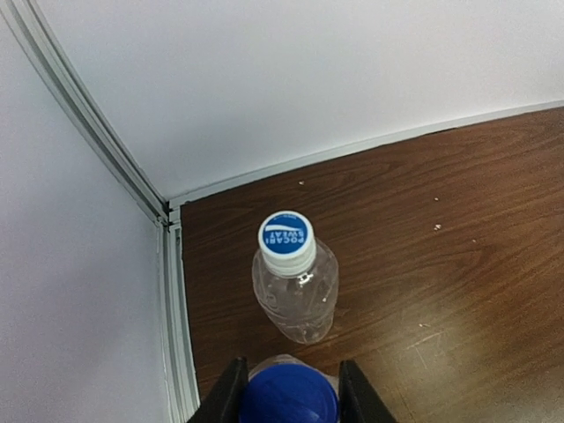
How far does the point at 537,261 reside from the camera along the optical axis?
1.033ft

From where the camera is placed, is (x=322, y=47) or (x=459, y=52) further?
(x=459, y=52)

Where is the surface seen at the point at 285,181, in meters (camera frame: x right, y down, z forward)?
(-0.006, -0.060, 0.461)

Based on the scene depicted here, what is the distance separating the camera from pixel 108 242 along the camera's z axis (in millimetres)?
329

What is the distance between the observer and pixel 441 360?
0.921 ft

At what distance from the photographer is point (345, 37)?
342 mm

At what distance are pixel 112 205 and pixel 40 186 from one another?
13.8 centimetres

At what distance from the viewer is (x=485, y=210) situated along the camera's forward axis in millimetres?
374

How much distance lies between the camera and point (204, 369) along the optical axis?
0.320 m

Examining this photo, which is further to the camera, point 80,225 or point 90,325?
point 80,225

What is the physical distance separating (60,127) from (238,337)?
1.108ft

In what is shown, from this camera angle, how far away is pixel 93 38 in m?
0.254

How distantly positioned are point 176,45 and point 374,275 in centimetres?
37.6

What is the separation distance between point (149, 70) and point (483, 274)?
0.503 meters

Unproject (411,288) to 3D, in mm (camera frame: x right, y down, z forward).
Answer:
(150, 83, 336)

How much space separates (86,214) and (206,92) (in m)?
0.221

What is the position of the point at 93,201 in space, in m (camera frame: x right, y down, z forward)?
(-0.247, -0.024, 0.318)

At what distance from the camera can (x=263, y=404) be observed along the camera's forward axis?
74 mm

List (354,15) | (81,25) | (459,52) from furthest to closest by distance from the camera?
1. (459,52)
2. (354,15)
3. (81,25)

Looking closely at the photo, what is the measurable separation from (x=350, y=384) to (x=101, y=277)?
1.054ft

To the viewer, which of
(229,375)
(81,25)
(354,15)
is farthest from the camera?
(354,15)

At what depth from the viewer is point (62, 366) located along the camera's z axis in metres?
0.185

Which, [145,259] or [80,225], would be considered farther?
[145,259]
